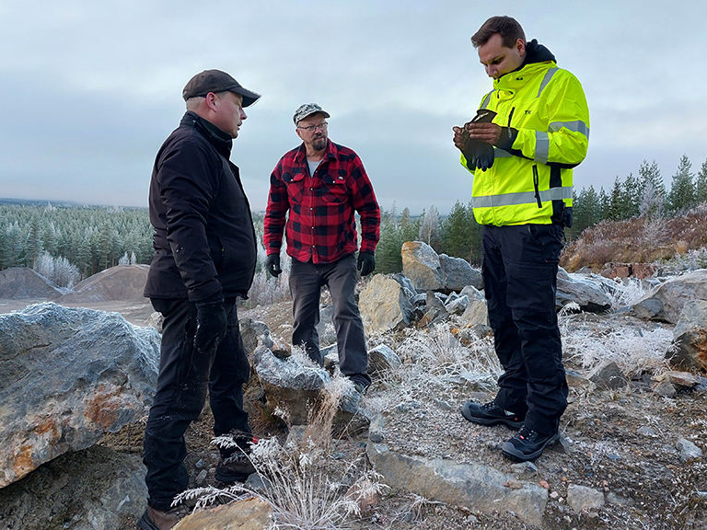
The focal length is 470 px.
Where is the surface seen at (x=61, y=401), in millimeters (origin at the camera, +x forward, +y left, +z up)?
(2567, 1562, -731)

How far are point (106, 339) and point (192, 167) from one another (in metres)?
1.31

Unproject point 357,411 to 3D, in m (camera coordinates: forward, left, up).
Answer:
(3.12, -0.03, -0.97)

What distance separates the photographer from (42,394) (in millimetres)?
2576

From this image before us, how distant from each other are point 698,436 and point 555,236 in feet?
4.98

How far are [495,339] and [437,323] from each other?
310cm

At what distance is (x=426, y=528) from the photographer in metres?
2.14

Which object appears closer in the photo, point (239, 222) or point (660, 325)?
point (239, 222)

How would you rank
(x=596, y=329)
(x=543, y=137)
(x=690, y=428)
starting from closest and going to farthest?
(x=543, y=137)
(x=690, y=428)
(x=596, y=329)

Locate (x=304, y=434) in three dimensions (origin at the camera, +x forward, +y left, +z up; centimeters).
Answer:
(289, 30, -104)

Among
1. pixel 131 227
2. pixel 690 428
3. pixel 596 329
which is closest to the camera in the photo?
pixel 690 428

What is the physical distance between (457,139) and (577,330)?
3485 millimetres

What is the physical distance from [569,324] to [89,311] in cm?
482

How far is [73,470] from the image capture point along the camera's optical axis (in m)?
2.72

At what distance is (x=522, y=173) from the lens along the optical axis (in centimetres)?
242

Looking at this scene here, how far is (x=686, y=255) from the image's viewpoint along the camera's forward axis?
42.9ft

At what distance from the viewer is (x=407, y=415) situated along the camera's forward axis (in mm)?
3140

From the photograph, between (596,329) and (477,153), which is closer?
(477,153)

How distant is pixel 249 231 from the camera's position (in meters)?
2.71

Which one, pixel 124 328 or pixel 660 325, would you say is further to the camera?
pixel 660 325

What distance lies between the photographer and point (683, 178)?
47937 mm

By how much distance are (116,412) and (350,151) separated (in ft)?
8.79

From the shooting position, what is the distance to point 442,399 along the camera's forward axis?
340cm
